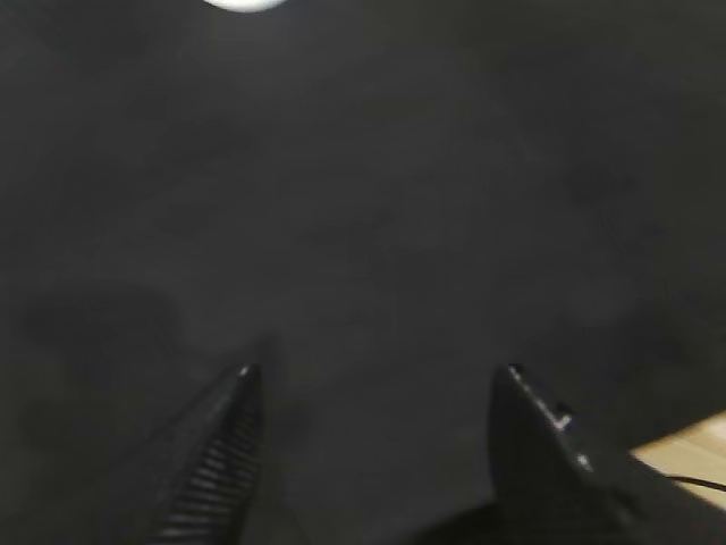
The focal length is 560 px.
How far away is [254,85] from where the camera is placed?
0.395m

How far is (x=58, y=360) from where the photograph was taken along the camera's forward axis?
1.066 ft

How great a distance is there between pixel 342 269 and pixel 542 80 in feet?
0.678

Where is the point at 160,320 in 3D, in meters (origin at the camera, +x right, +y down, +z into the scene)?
(-0.122, 0.040, 0.337)

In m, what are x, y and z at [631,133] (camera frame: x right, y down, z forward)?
(0.191, -0.086, 0.400)

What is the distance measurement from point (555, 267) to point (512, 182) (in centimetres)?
6.5

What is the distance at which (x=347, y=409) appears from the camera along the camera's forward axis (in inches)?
12.85

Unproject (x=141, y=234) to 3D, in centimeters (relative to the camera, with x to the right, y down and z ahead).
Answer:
(-14.1, -1.2, 35.6)

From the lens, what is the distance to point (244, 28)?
1.354ft

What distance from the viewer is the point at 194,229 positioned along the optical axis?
0.359m

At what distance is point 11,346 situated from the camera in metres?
0.326

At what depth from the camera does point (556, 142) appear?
39.4cm

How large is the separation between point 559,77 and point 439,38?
93mm

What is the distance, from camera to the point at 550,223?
1.232 ft

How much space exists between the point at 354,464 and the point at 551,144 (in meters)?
0.251

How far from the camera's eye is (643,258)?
14.50 inches

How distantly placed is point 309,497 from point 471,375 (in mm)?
116

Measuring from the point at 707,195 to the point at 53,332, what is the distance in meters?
0.429
